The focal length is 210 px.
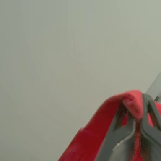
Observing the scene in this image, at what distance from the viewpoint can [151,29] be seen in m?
0.399

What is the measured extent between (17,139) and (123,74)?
235mm

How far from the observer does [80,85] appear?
0.402 m

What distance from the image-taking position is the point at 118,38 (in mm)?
396

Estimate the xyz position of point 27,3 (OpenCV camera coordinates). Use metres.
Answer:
(-0.085, -0.127, 0.374)

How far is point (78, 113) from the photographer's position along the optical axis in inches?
16.15

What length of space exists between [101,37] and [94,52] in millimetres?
31

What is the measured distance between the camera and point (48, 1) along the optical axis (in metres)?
0.377

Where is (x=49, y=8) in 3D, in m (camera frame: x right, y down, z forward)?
(-0.051, -0.124, 0.378)

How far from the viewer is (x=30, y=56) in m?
0.388

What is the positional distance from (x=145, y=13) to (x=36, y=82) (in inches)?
9.64

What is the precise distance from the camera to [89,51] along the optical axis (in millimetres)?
395

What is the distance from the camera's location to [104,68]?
0.401 metres

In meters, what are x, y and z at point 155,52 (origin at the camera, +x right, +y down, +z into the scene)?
(0.154, -0.059, 0.407)

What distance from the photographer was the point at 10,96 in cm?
39.5

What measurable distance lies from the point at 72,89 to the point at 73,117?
5.7 centimetres
